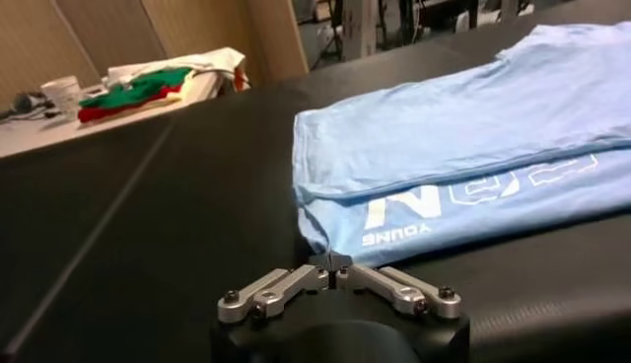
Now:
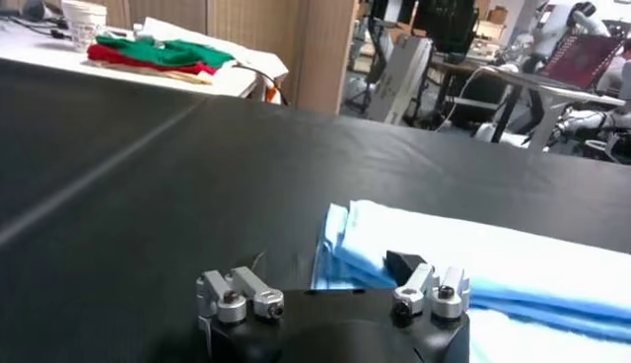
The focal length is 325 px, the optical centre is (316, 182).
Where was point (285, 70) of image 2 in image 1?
[242, 57]
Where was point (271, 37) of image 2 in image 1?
[220, 32]
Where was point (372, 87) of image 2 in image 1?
[339, 29]
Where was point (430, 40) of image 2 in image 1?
out of view
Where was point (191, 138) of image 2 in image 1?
[177, 147]
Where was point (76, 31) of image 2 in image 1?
[62, 105]
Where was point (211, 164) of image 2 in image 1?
[196, 157]
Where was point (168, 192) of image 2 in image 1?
[173, 187]
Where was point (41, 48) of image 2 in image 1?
[44, 131]
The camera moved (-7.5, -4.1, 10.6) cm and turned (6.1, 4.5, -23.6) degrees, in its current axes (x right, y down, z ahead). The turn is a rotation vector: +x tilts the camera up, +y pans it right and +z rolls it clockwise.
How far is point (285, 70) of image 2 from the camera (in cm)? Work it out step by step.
Match in image 1: (242, 57)
Lens distortion: small
Corrected for the turn = (242, 57) rotated by (-6.1, -4.5, 23.6) degrees = (267, 69)
Parallax in x = 267 - 285 = -18 px
Pixels from centre = 267 - 316 = -49 px
Depth = (focal length · move right - pixels from centre · move ahead) / parallax = (325 · (-7.5) - (-49) · 10.6) / (-18) = (-2437.5 - (-519.4)) / (-18) = -1918.1 / (-18) = 106.6 cm
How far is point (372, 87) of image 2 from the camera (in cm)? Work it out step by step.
Match in image 1: (339, 29)
Lens distortion: small
Corrected for the turn = (339, 29) rotated by (-6.1, -4.5, 23.6) degrees = (363, 85)
Parallax in x = 363 - 372 = -9 px, too small to triangulate
Depth ≈ 371.6 cm
